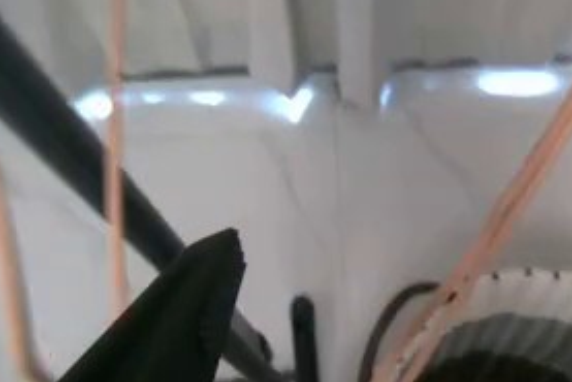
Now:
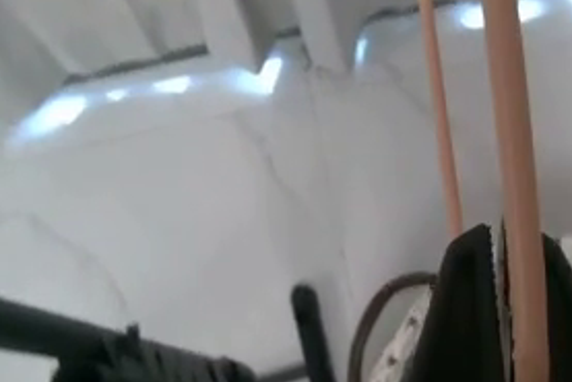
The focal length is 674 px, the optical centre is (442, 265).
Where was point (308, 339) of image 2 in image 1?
[301, 347]
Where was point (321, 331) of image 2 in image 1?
[313, 342]
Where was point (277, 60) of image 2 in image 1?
[308, 92]
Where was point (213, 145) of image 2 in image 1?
[238, 157]
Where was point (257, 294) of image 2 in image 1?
[258, 300]
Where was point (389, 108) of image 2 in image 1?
[405, 149]
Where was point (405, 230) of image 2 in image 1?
[405, 261]
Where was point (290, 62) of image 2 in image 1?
[320, 95]
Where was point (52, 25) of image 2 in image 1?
[111, 26]
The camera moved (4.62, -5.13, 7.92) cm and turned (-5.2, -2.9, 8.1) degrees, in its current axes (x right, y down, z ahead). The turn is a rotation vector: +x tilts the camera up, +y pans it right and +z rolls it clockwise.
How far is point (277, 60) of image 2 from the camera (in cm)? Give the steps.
Same point in image 1: (308, 92)
Lens distortion: small
With the camera's turn undone = (308, 92) rotated by (5.2, 2.9, -8.1) degrees = (312, 46)
Shift in x = 312 - 277 = 35 px
Pixels from centre = 312 - 442 = -130 px
Depth = (focal length * move right - pixels from centre * move ahead) / shift = (674 * 4.62 - (-130) * 7.92) / 35 = (3113.88 - (-1029.6)) / 35 = 4143.48 / 35 = 118.4 cm
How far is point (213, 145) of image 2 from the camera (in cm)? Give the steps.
Same point in image 1: (238, 157)
Lens distortion: small
With the camera's turn undone = (238, 157) rotated by (5.2, 2.9, -8.1) degrees = (254, 123)
Shift in x = 254 - 213 = 41 px
Pixels from centre = 254 - 442 = -188 px
Depth = (focal length * move right - pixels from centre * move ahead) / shift = (674 * 4.62 - (-188) * 7.92) / 41 = (3113.88 - (-1488.96)) / 41 = 4602.84 / 41 = 112.3 cm
